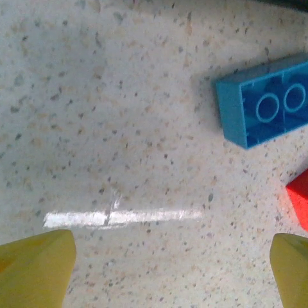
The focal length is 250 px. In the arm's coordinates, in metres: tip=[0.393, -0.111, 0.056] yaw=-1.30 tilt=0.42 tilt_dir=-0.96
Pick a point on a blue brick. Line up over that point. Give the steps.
Blue brick: at (284, 96)
Where the gripper would land: (140, 192)
Gap right in the image ~ 0.064 m
Gap up in the image ~ 0.050 m
Image right, in the arm's axes = (cos(yaw), sin(yaw)) = (cos(-1.30), sin(-1.30)) = (0.267, -0.964)
Image up, in the arm's axes = (-sin(yaw), cos(yaw)) = (0.964, 0.267)
Move = gap right * image right + gap up * image up = 0.064 * (0.267, -0.964) + 0.050 * (0.964, 0.267) = (0.065, -0.048) m
Goal = tip + move = (0.393, -0.111) + (0.065, -0.048) = (0.458, -0.159) m
Length of the move = sqrt(0.065**2 + (-0.048)**2) = 0.081 m
Already lined up (within 0.02 m)? 0.081 >= 0.02, so no
